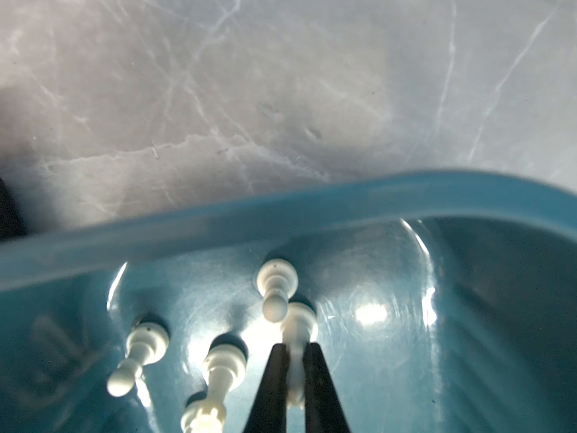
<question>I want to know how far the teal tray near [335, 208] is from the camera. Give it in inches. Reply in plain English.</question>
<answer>The estimated depth of the teal tray near [335, 208] from the camera is 1.4 in.</answer>
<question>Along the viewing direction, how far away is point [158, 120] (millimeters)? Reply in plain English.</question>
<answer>Measured from the camera, point [158, 120] is 97 mm away.</answer>
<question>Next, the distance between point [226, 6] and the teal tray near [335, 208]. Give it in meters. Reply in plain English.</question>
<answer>The direct distance between point [226, 6] and the teal tray near [335, 208] works out to 0.086 m.</answer>
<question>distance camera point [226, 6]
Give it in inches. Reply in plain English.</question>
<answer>Point [226, 6] lies at roughly 3.4 in from the camera.</answer>
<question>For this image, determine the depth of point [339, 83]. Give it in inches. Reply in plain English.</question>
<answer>The distance between the lens and point [339, 83] is 3.6 in.</answer>
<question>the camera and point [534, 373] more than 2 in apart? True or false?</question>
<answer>true</answer>
